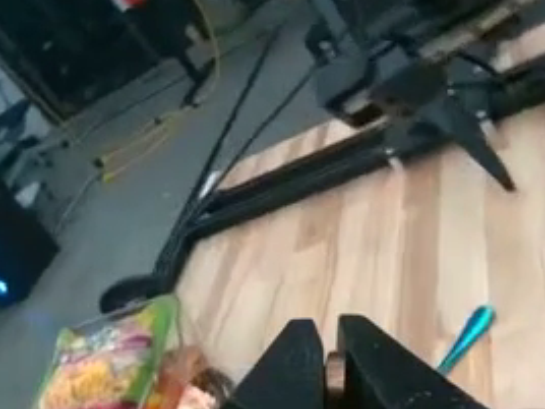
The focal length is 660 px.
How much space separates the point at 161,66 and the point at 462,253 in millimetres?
5096

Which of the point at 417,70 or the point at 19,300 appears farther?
the point at 19,300

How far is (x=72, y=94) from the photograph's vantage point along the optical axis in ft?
18.025

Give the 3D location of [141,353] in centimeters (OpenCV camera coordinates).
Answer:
(-11.0, 12.5, 54.9)

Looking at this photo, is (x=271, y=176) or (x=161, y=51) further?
(x=161, y=51)

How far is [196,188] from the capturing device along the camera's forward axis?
11.770 ft

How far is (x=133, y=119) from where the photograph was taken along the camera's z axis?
5430 mm

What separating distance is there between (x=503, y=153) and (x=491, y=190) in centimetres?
6.0

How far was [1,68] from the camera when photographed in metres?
5.381

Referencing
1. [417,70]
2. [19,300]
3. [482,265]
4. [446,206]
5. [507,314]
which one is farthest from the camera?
[19,300]

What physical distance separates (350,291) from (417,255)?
0.073m

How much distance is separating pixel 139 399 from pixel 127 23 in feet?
16.652

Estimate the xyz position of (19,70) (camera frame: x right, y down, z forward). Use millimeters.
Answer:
(-2062, -1089, 5410)

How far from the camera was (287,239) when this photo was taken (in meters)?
0.792

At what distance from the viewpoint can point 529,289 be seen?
50.9 centimetres

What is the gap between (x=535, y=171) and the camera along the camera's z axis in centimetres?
62.2

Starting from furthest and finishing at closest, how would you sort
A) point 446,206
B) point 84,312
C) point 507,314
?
point 84,312, point 446,206, point 507,314

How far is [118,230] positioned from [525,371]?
11.750 ft

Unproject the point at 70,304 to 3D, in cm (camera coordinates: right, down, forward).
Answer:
(-106.0, 52.5, 343.3)

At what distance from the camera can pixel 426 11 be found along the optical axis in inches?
12.63

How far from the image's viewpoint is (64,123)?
5.600 m

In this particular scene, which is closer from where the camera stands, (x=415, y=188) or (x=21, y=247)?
(x=415, y=188)

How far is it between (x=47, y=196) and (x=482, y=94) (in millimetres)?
4745
